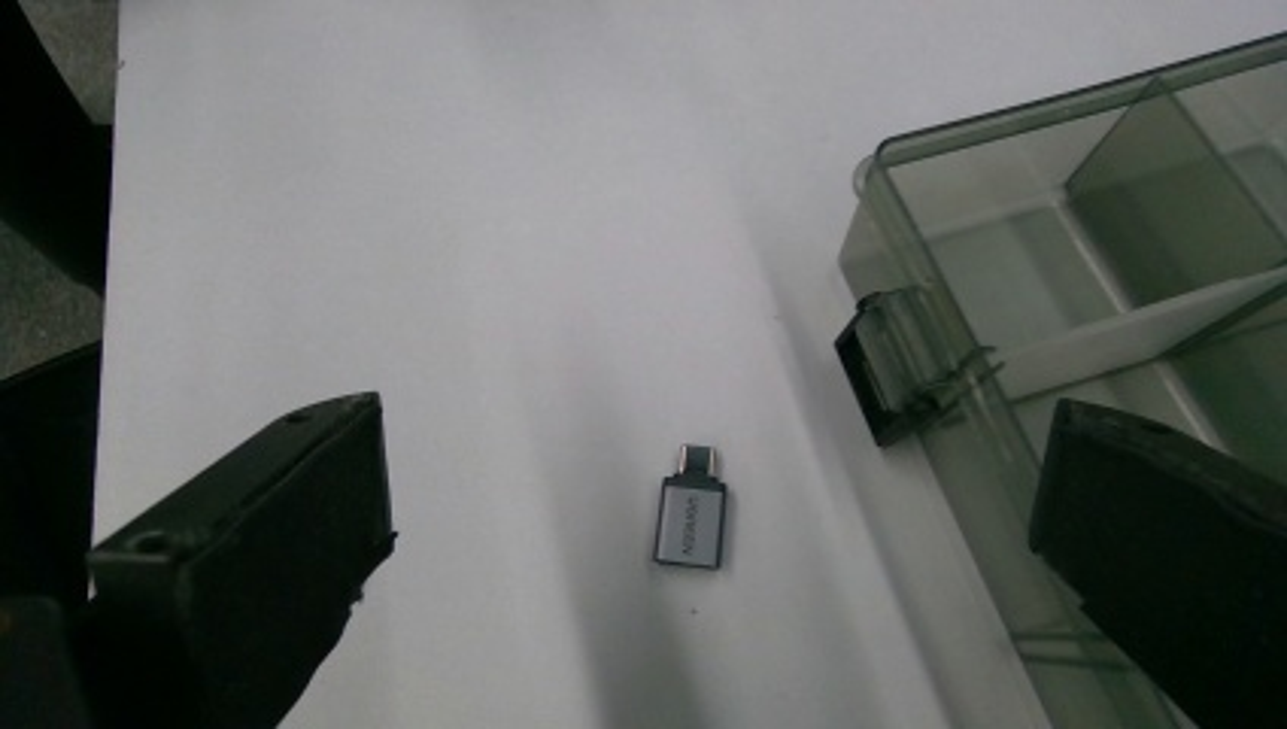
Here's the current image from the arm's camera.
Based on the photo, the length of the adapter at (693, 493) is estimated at 2.6 cm.
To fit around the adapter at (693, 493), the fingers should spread 1.3 cm.
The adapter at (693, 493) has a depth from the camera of 14.5 cm.
